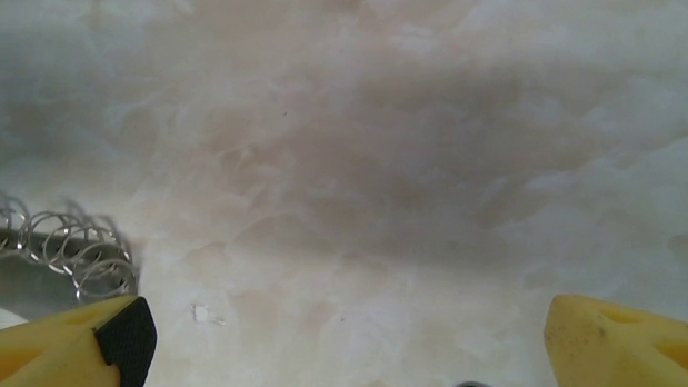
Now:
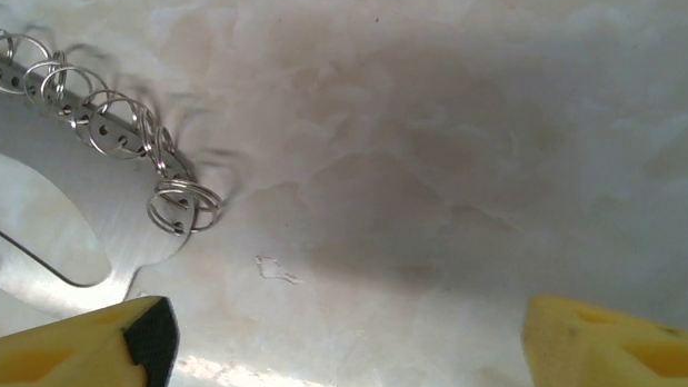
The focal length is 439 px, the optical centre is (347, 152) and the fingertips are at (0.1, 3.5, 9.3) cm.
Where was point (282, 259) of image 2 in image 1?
[212, 306]
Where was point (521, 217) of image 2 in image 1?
[395, 260]
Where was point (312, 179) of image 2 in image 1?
[236, 239]
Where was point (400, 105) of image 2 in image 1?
[302, 178]
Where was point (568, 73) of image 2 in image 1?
[422, 152]
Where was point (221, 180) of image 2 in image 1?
[163, 244]
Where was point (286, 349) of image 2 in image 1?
[214, 382]
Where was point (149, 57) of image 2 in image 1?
[105, 145]
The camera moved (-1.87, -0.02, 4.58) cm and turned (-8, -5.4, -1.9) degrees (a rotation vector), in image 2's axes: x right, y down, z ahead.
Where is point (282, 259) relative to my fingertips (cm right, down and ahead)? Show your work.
Match in image 1: (212, 306)
Lens distortion: small, but the parallax is too slight for a reliable depth
Estimated depth ≈ 15.0 cm
Right of the camera = (x - centre x) * depth / focal length = (282 - 347) * 15.0 / 439 = -2.2 cm
Down from the camera = (y - centre y) * depth / focal length = (259 - 152) * 15.0 / 439 = 3.7 cm
From the fingertips = (right, down, depth) - fingertips = (-2.2, 3.7, 15.0) - (0.1, 3.5, 9.3) = (-2.3, 0.2, 5.7) cm
Between the fingers? no
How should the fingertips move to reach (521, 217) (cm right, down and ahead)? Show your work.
Match in image 1: (395, 260)
Lens distortion: small
With the camera's turn undone = (395, 260) rotated by (8, 5.4, 1.9) degrees = (433, 200)
Parallax in x = 433 - 521 = -88 px
Pixels from centre = 433 - 347 = 86 px
Depth = (focal length * move right - pixels from centre * move ahead) / parallax = (439 * (-1.87) - 86 * 4.58) / (-88) = (-820.93 - 393.88) / (-88) = -1214.81 / (-88) = 13.8 cm
Right of the camera = (x - centre x) * depth / focal length = (521 - 347) * 13.8 / 439 = 5.5 cm
Down from the camera = (y - centre y) * depth / focal length = (217 - 152) * 13.8 / 439 = 2.0 cm
From the fingertips = (right, down, depth) - fingertips = (5.5, 2.0, 13.8) - (0.1, 3.5, 9.3) = (5.4, -1.5, 4.5) cm
Between the fingers? no
